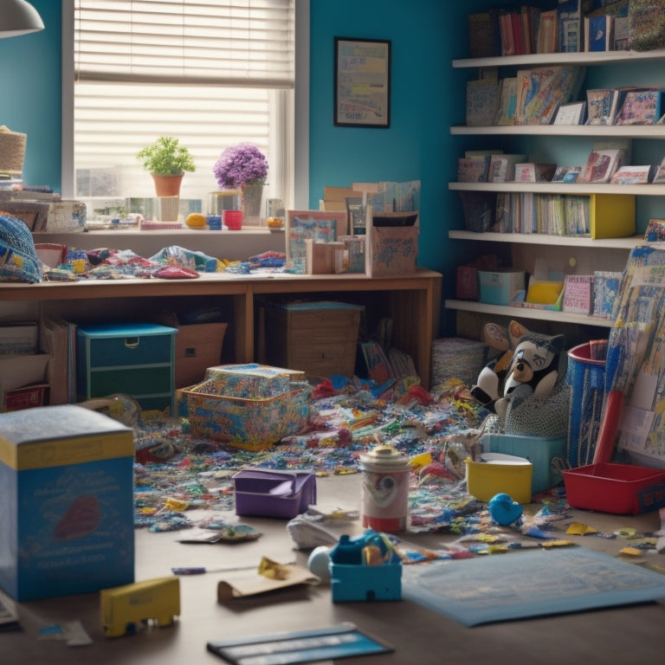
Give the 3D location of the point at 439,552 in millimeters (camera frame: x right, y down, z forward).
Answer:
(332, 683, 3570)

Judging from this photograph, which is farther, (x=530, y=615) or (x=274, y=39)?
(x=274, y=39)

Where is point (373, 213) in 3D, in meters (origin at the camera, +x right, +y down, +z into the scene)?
(0.20, -0.58, 5.61)

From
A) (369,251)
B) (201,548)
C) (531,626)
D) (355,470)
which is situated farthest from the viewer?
(369,251)

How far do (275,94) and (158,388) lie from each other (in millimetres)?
1878

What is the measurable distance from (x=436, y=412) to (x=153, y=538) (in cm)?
203

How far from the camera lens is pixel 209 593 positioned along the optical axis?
3.22 m

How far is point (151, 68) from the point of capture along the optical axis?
5.95m

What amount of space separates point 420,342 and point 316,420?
3.25 ft

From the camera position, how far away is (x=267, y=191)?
6320 mm

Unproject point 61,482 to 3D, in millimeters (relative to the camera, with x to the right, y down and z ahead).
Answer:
(-734, 406, 3113)

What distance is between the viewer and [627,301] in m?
4.55

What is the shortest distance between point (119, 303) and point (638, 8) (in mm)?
2899

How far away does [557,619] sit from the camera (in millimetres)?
3059

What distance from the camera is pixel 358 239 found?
19.0ft

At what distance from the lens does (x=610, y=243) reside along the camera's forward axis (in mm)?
5570

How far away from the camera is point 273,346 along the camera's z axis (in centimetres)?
597

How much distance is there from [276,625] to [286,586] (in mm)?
258

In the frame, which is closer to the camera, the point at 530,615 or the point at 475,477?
the point at 530,615

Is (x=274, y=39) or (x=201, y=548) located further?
(x=274, y=39)

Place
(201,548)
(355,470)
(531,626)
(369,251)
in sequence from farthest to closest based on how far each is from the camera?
(369,251) > (355,470) > (201,548) > (531,626)

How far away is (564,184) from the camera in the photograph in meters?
5.75

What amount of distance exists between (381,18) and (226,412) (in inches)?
103
